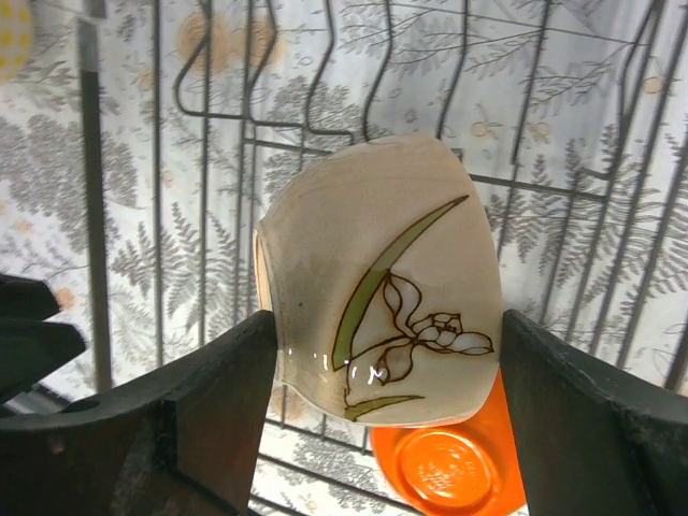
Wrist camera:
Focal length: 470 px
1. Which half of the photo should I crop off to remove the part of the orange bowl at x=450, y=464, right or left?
right
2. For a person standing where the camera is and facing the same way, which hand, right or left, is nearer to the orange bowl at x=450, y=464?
right
